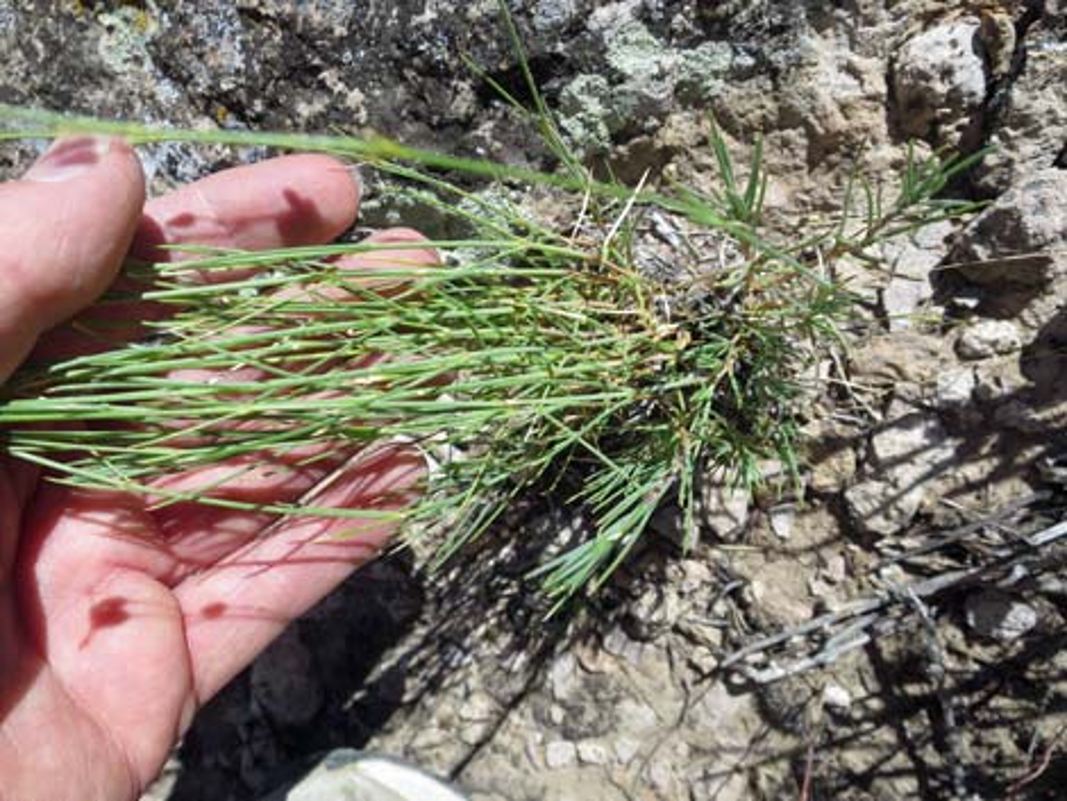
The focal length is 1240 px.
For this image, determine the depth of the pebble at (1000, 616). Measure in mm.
about 353 mm
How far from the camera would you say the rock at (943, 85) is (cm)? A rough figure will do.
about 34 cm
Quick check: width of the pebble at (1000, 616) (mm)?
about 13 mm
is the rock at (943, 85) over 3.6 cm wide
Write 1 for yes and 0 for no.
0
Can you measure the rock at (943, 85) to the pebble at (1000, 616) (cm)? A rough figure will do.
about 15 cm
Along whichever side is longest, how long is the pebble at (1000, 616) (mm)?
about 21 mm
